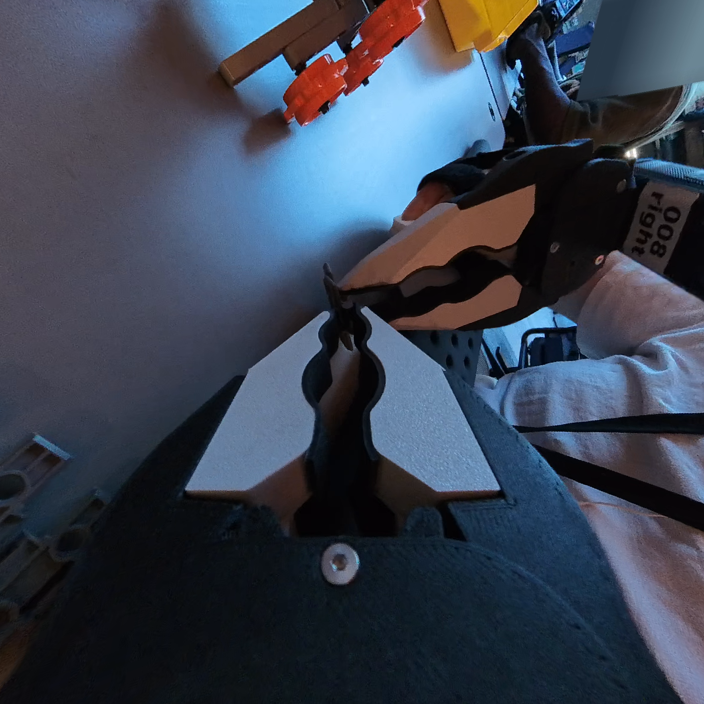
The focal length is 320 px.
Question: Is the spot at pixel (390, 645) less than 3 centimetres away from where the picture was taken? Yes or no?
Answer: no

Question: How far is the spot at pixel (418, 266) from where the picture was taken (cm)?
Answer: 14.7 centimetres

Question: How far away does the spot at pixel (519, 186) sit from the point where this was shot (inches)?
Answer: 5.7 inches

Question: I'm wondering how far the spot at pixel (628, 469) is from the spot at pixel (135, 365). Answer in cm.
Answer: 30.8 centimetres

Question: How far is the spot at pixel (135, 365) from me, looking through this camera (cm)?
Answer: 10.2 centimetres

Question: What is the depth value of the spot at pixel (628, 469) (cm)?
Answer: 23.4 centimetres

